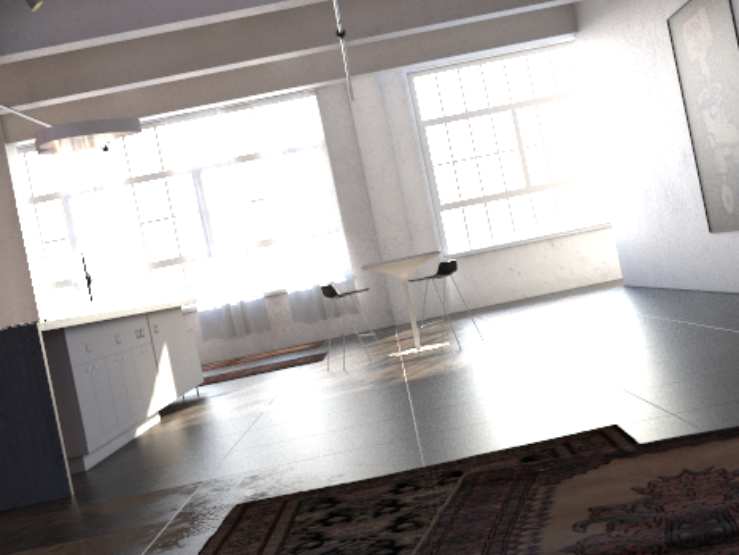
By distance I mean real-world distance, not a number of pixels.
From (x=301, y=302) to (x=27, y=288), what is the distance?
4.32 meters

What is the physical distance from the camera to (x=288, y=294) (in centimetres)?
2125

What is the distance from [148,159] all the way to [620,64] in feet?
27.2

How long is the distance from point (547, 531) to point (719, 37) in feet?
28.0

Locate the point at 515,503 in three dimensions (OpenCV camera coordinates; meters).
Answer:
(0.48, 0.74, 4.61)

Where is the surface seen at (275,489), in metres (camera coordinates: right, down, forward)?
(-0.42, 0.95, 6.36)

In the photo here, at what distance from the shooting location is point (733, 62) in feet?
37.6

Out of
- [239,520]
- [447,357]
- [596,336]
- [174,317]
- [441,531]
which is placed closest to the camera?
[441,531]

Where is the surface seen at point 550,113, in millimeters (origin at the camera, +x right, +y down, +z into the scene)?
(2815, -2544, 21718)

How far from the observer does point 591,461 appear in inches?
203

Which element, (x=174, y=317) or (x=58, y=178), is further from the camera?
(x=58, y=178)

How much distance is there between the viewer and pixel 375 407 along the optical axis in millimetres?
9141

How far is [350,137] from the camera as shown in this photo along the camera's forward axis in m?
21.5

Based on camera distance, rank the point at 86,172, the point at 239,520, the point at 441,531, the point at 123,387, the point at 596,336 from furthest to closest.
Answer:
1. the point at 86,172
2. the point at 596,336
3. the point at 123,387
4. the point at 239,520
5. the point at 441,531

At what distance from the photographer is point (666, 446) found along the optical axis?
5167 millimetres

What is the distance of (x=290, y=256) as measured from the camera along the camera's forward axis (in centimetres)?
2137

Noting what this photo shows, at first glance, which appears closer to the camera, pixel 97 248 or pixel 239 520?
pixel 239 520

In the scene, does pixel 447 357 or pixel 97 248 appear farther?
pixel 97 248

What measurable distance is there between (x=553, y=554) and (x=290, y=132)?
18.1 meters

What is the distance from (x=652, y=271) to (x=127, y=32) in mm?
7151

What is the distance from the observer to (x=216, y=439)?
30.3ft

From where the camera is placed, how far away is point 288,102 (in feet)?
70.4

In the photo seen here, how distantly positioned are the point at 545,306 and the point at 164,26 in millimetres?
6840
